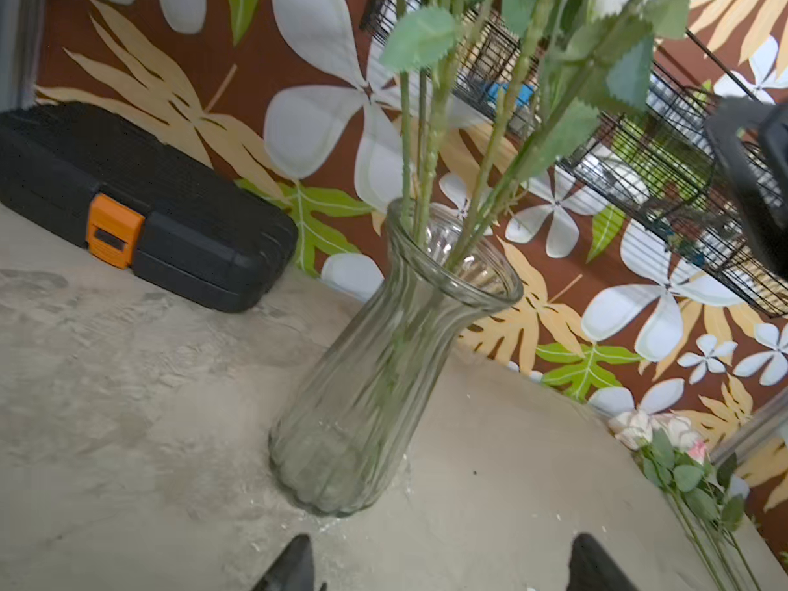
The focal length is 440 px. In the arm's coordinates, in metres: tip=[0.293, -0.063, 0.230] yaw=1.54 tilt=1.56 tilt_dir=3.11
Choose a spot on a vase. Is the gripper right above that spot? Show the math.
Vase: pixel (370, 384)
Spot straight below the gripper: below the picture
Error right in the picture ≈ 0.001 m
Error up in the picture ≈ 0.169 m
Picture right, in the arm's axes = (cos(yaw), sin(yaw)) = (cos(1.54), sin(1.54)) = (0.031, 1.000)
Picture up, in the arm's axes = (-sin(yaw), cos(yaw)) = (-1.000, 0.031)
Move = error right × picture right + error up × picture up = 0.001 × (0.031, 1.000) + 0.169 × (-1.000, 0.031) = (-0.169, 0.006) m
New position = tip + move = (0.293, -0.063) + (-0.169, 0.006) = (0.124, -0.057) m
Distance to move = √((-0.169)² + 0.006²) = 0.169 m
Lined up (within 0.02 m)? 0.169 ≥ 0.02, so no
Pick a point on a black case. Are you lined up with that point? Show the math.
Black case: pixel (214, 248)
Spot straight below the gripper: below the picture
Error right in the picture ≈ -0.153 m
Error up in the picture ≈ 0.310 m
Picture right, in the arm's axes = (cos(yaw), sin(yaw)) = (cos(1.54), sin(1.54)) = (0.031, 1.000)
Picture up, in the arm's axes = (-sin(yaw), cos(yaw)) = (-1.000, 0.031)
Move = error right × picture right + error up × picture up = -0.153 × (0.031, 1.000) + 0.310 × (-1.000, 0.031) = (-0.315, -0.143) m
New position = tip + move = (0.293, -0.063) + (-0.315, -0.143) = (-0.022, -0.206) m
Distance to move = √((-0.315)² + (-0.143)²) = 0.346 m
Lined up (within 0.02 m)? 0.346 ≥ 0.02, so no
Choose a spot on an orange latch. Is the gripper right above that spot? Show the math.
Orange latch: pixel (115, 224)
Spot straight below the gripper: below the picture
Error right in the picture ≈ -0.227 m
Error up in the picture ≈ 0.299 m
Picture right, in the arm's axes = (cos(yaw), sin(yaw)) = (cos(1.54), sin(1.54)) = (0.031, 1.000)
Picture up, in the arm's axes = (-sin(yaw), cos(yaw)) = (-1.000, 0.031)
Move = error right × picture right + error up × picture up = -0.227 × (0.031, 1.000) + 0.299 × (-1.000, 0.031) = (-0.306, -0.218) m
New position = tip + move = (0.293, -0.063) + (-0.306, -0.218) = (-0.013, -0.281) m
Distance to move = √((-0.306)² + (-0.218)²) = 0.376 m
Lined up (within 0.02 m)? 0.376 ≥ 0.02, so no
